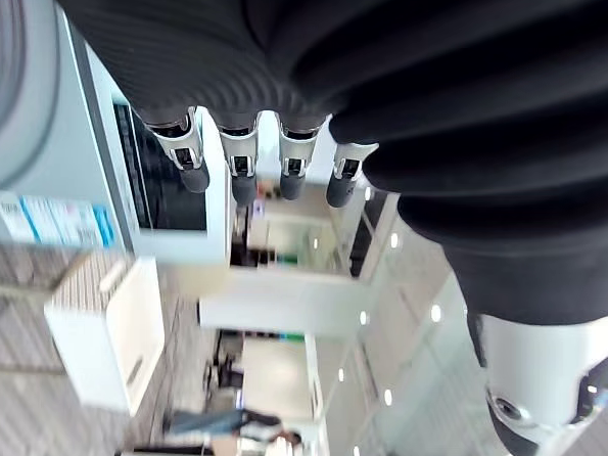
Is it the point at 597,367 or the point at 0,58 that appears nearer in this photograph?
the point at 597,367

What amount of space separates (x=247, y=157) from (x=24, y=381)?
140.5 centimetres

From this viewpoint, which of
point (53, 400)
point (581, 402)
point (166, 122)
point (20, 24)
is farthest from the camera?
point (53, 400)

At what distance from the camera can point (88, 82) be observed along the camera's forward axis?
0.29m

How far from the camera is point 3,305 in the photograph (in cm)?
96.1

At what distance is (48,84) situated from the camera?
296 mm

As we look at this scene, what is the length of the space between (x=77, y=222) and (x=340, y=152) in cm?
40.5

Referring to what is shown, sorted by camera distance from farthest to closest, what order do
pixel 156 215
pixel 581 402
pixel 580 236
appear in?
pixel 156 215 → pixel 581 402 → pixel 580 236

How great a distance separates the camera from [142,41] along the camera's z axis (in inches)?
2.89

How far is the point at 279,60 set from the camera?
6.6 cm

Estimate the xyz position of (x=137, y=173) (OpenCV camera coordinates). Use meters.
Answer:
(-0.187, -0.061, 0.352)

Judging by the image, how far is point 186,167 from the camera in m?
0.16

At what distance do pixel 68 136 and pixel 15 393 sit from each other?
3.903 ft

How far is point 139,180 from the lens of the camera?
0.36m

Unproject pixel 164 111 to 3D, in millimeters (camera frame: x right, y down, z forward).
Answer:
(-47, -39, 105)

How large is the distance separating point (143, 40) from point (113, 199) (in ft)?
1.18

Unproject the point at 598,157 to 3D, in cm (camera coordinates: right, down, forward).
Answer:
(4.4, -1.0, 4.6)

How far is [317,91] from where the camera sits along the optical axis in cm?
6.4

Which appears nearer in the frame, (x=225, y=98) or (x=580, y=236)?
(x=580, y=236)

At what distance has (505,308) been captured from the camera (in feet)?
0.23

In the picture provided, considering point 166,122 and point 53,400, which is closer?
point 166,122

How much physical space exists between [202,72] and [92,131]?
0.31 meters

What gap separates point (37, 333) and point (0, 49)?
1192mm
